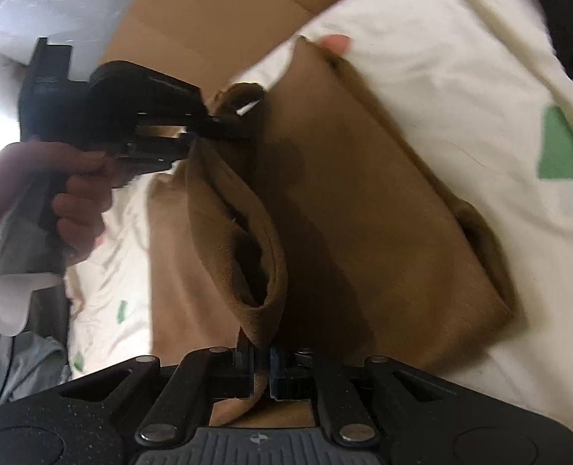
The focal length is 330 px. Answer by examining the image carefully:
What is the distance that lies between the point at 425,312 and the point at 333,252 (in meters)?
0.068

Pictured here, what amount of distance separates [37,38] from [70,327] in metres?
0.714

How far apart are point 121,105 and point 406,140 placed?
0.183 meters

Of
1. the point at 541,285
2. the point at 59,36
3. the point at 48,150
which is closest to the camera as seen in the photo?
the point at 541,285

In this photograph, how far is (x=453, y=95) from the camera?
17.5cm

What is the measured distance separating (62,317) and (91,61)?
63.2cm

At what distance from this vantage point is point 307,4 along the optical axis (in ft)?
1.235

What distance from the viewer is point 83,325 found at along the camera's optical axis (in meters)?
0.569

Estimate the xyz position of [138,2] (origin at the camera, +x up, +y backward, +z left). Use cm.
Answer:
(36.9, -40.4, 22.1)

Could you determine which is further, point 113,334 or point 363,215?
point 113,334

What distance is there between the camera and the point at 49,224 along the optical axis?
0.165 metres

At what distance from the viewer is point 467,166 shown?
6.10 inches

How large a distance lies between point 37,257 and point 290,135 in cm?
19.8

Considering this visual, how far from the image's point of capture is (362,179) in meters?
0.195

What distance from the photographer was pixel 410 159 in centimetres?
18.1

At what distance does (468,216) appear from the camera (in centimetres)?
14.0

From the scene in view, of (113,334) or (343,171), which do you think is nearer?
(343,171)

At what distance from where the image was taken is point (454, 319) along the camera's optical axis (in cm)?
12.8

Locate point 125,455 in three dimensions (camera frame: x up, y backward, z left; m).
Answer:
(-0.038, -0.043, 0.027)

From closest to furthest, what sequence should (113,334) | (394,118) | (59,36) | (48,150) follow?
1. (48,150)
2. (394,118)
3. (113,334)
4. (59,36)

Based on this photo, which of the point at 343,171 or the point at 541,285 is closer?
the point at 541,285

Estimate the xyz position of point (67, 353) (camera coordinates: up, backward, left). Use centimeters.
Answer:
(-27.6, -62.1, 50.1)

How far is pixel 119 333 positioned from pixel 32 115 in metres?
0.345
